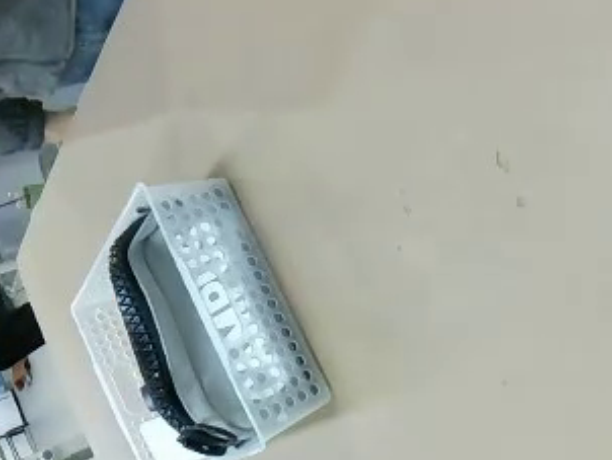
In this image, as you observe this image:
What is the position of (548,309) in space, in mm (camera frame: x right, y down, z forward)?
(116, 36, 338)

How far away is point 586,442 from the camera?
33.6 cm

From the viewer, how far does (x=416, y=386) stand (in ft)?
1.410

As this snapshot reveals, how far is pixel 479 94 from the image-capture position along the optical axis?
0.335m

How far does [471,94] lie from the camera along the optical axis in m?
0.339

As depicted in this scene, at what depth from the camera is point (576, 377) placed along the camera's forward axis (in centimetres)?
33.3

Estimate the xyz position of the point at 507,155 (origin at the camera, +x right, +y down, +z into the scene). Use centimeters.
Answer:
(9.3, -3.6, 33.5)

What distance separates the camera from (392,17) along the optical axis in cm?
36.3

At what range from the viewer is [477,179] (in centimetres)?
35.2

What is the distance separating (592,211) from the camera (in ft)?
0.995

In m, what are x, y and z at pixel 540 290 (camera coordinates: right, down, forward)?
(0.112, 0.028, 0.340)

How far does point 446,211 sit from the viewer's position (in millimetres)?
373
